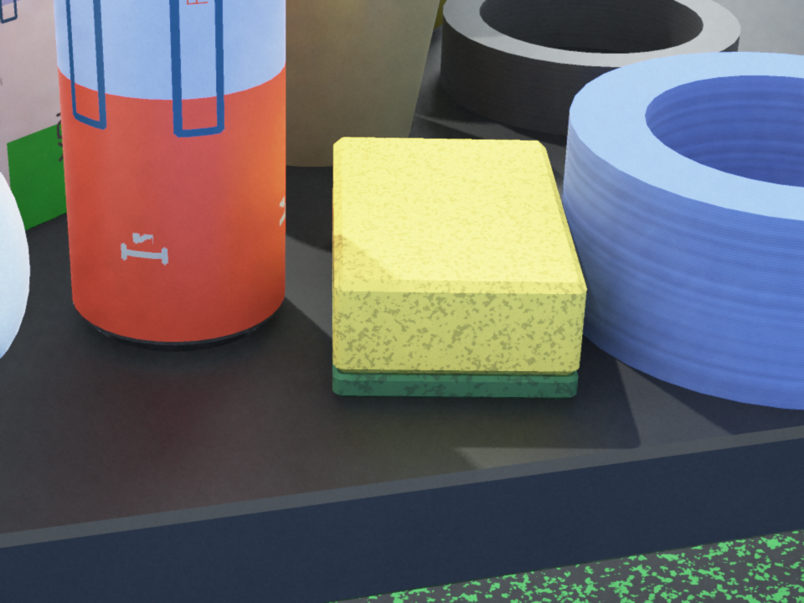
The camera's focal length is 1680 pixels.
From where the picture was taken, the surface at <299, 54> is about forty-nine centimetres away.
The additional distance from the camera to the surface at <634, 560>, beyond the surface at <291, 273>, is one hundred centimetres.
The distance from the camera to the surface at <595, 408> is thirty-nine centimetres.
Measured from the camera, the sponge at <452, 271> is thirty-eight centimetres away.
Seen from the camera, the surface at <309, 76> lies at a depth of forty-nine centimetres.
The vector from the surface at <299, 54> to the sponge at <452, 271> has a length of thirteen centimetres.
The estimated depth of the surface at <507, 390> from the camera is thirty-nine centimetres.
